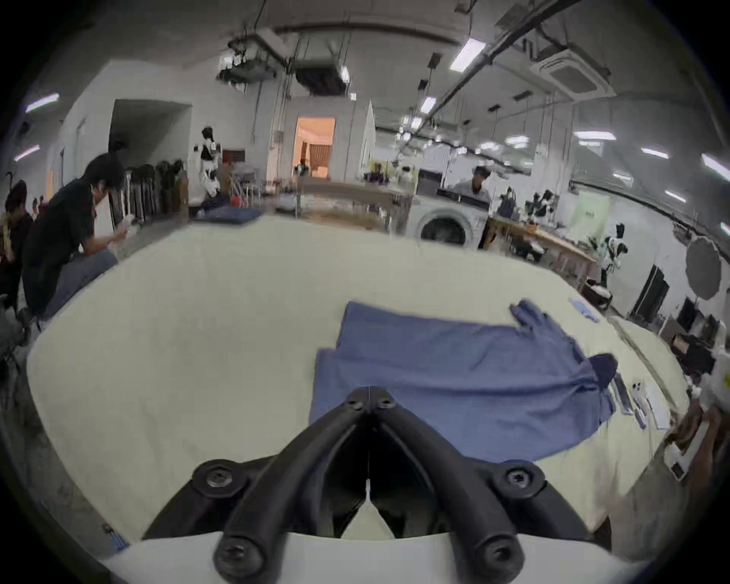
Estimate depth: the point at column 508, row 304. The point at column 508, row 304 sits about 564mm away.
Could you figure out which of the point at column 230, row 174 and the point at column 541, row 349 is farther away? The more distant is the point at column 230, row 174.
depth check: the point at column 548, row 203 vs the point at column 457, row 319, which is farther It would be the point at column 548, row 203.
